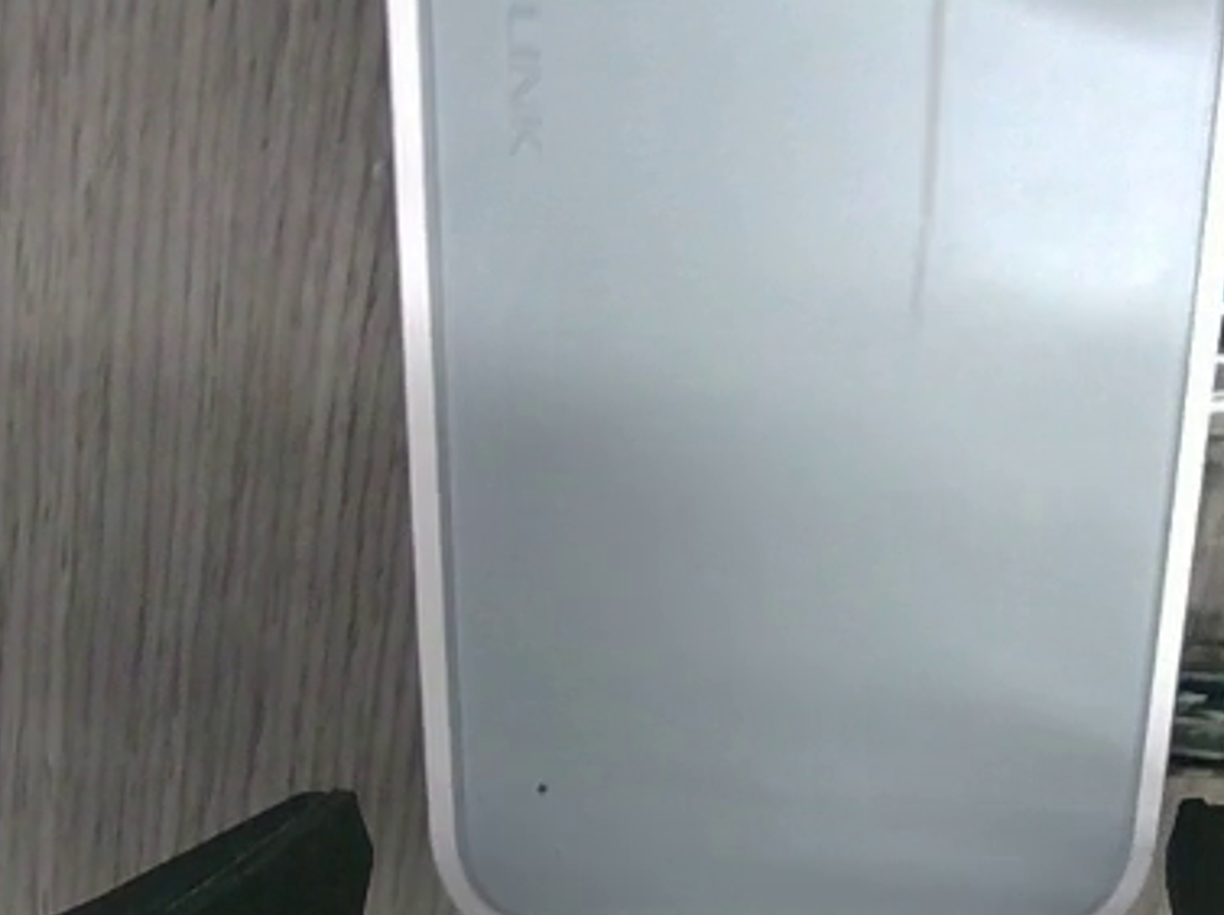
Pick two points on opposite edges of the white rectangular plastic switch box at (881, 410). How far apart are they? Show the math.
True size ≈ 6.8 cm
Edges: (410, 410), (1206, 410)
Size in the image = 1206 − 410 = 796 px
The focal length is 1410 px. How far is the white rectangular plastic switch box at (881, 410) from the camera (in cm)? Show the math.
Depth = focal length × true size / size in the image = 1410 × 6.8 / 796 = 12.0 cm
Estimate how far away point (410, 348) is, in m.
0.117
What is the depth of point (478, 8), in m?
0.109
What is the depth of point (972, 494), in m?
0.122
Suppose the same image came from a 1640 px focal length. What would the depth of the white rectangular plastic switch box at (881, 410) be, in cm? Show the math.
Depth = focal length × true size / size in the image = 1640 × 6.8 / 796 = 14.0 cm
